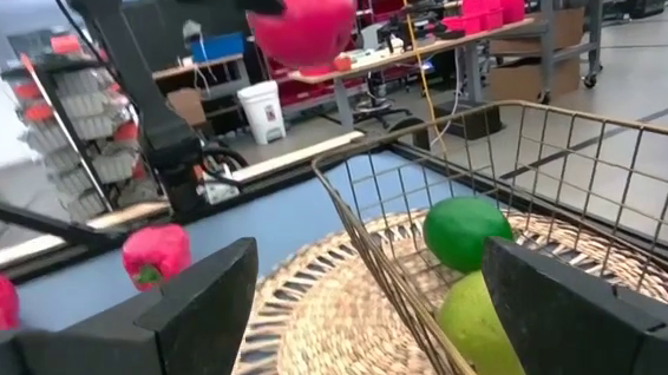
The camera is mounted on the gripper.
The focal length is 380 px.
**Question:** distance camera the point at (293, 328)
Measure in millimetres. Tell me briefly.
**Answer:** Around 331 mm.

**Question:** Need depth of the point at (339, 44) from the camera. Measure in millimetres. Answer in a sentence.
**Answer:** The point at (339, 44) sits about 275 mm away.

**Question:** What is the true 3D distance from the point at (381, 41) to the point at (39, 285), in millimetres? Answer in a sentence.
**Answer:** They're about 2609 mm apart.

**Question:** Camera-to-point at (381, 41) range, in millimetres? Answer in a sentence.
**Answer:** It's about 2722 mm away.

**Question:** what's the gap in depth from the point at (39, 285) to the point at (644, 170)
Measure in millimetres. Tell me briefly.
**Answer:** Just about 1554 mm.

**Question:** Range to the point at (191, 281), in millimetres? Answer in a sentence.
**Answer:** It's roughly 76 mm from the lens.

